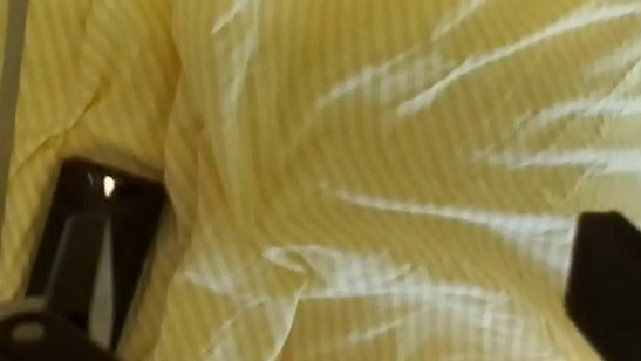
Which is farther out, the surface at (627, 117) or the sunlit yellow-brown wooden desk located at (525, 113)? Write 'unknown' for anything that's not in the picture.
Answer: unknown
